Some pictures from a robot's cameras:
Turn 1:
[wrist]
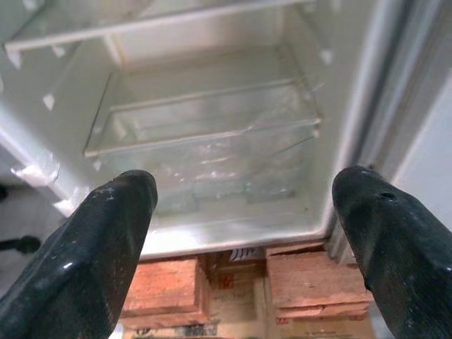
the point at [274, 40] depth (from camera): 24.0 inches
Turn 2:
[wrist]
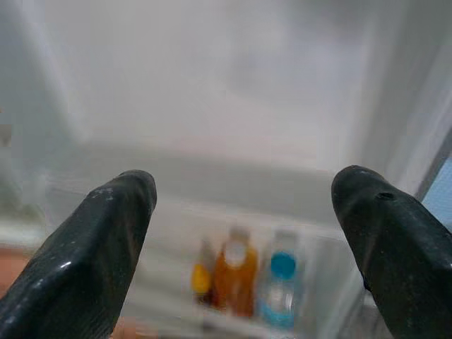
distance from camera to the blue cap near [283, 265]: 13.4 inches
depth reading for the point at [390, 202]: 2.8 inches
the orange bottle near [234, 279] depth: 16.0 inches
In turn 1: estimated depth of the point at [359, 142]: 13.8 inches
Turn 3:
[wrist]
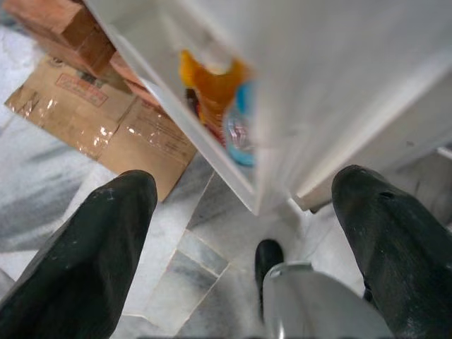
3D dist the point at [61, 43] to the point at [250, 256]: 27.7 inches
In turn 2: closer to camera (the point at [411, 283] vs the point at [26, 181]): the point at [411, 283]
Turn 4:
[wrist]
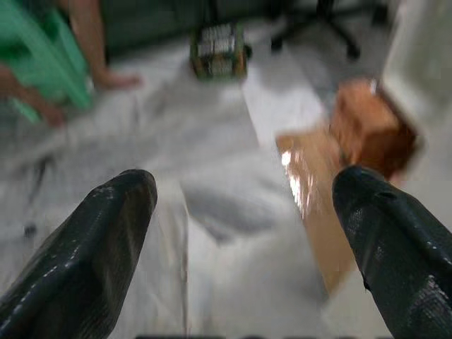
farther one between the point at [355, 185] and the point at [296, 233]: the point at [296, 233]
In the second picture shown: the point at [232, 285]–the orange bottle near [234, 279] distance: 0.5 inches
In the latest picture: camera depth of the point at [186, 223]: 37.3 inches
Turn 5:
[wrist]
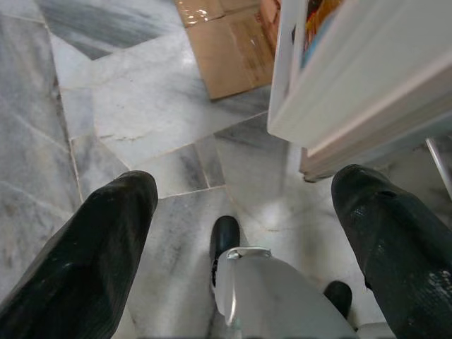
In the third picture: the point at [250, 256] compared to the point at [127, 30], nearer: the point at [127, 30]
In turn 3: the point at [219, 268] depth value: 26.6 inches
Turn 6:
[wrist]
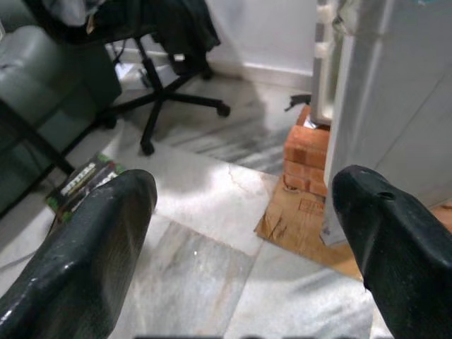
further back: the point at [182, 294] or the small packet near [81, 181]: the small packet near [81, 181]
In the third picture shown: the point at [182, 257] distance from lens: 27.3 inches
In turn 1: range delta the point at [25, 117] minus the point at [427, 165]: 2.3 inches
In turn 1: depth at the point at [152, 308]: 22.4 inches
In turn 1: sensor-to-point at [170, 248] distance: 23.3 inches
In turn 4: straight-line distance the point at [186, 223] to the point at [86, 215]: 35.6 inches
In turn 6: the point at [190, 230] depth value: 36.3 inches
